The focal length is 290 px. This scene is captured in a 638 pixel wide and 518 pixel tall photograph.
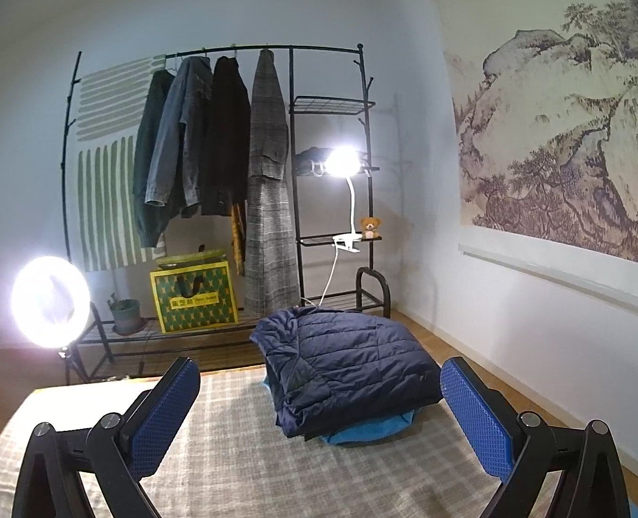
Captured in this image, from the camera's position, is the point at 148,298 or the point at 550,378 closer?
the point at 550,378

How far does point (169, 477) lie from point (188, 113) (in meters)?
0.98

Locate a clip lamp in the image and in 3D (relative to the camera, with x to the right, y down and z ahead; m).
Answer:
(342, 162), at (0.080, -0.331, 0.938)

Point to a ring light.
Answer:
(51, 301)

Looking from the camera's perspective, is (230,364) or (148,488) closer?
(148,488)

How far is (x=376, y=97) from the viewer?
1.55 metres

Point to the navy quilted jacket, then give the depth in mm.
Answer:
(349, 371), 448 mm

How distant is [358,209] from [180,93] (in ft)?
3.79

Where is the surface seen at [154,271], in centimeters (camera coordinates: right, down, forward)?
(-66.3, 4.1, 102.7)

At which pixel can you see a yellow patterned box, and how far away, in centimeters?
(195, 299), 105.8 centimeters

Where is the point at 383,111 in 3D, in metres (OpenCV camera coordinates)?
(0.395, -0.920, 1.583)

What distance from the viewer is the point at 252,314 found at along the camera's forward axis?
1.00m

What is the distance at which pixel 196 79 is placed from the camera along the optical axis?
2.728 feet

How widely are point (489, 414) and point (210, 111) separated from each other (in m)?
1.06

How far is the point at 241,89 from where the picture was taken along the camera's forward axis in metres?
0.91

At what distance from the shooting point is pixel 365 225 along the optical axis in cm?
125.6

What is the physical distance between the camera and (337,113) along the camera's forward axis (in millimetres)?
1305

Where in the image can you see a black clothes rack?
(292,133)

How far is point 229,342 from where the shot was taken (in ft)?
4.60

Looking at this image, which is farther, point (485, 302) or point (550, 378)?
point (485, 302)

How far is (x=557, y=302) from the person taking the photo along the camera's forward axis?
2.328 ft

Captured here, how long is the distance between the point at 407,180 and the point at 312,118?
662mm
